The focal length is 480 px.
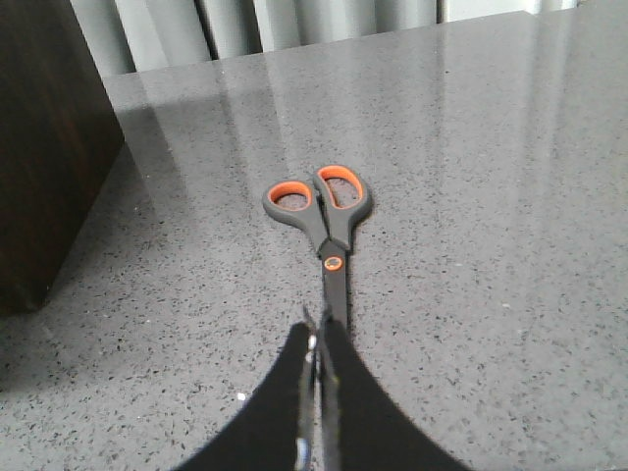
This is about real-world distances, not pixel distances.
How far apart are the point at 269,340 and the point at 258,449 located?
195 millimetres

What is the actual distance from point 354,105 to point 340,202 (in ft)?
0.598

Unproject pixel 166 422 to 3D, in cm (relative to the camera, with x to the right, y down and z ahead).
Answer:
(-7.0, 9.1, 22.5)

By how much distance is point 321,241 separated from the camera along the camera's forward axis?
0.307m

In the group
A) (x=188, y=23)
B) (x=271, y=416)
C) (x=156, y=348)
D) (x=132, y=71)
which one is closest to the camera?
(x=271, y=416)

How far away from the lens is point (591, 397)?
208mm

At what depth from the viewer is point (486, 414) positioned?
208 millimetres

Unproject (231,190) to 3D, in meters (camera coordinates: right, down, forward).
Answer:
(-0.071, -0.028, 0.392)

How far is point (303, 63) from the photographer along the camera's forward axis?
63.9 centimetres

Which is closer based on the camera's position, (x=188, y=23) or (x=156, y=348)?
(x=156, y=348)

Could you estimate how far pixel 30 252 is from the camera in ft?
0.979

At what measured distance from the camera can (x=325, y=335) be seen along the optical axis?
0.103 meters

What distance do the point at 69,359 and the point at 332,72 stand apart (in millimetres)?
450

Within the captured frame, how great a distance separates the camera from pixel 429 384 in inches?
8.79

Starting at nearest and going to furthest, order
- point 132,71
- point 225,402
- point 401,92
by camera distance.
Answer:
1. point 225,402
2. point 401,92
3. point 132,71

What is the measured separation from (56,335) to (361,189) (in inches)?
8.45

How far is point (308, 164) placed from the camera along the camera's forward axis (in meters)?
0.413

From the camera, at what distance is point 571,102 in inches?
17.34

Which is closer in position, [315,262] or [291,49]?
[315,262]

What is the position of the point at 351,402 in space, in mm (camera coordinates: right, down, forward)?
(5, 29, 78)

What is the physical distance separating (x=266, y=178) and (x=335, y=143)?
0.076m

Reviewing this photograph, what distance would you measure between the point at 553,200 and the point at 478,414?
0.176m

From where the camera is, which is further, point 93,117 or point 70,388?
point 93,117
